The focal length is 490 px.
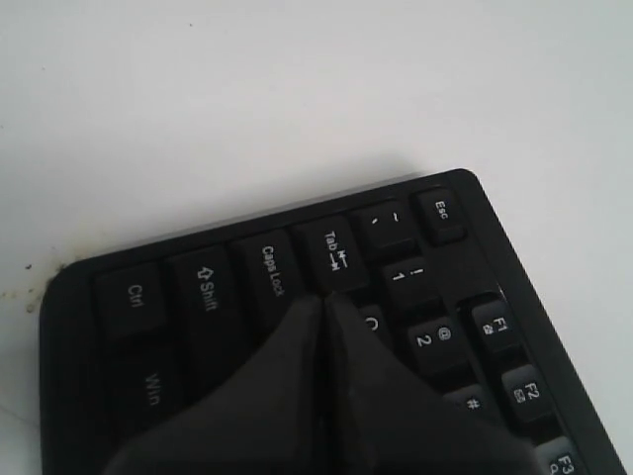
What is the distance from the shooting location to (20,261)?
151 millimetres

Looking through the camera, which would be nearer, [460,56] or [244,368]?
[244,368]

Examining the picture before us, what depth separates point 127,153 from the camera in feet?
0.563

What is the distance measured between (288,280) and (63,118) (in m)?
0.103

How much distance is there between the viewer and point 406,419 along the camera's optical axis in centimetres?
6.3

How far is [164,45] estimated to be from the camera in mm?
193

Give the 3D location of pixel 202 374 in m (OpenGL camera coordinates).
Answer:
(-0.029, -0.040, -0.126)

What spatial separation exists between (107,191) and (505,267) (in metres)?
0.132

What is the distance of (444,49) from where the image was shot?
0.700 ft

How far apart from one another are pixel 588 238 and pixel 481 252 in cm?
6.0

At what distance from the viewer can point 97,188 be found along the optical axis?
16.5 cm

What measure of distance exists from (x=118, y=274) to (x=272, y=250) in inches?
1.68

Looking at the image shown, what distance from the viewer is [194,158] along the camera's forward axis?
175mm

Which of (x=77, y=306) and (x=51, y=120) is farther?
(x=51, y=120)

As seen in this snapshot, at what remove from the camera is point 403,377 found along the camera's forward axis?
7.8 cm

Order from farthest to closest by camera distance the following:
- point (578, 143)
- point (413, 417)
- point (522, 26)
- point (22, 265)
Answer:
1. point (522, 26)
2. point (578, 143)
3. point (22, 265)
4. point (413, 417)

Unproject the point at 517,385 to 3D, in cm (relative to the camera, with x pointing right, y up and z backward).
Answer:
(5.5, -4.6, -13.4)
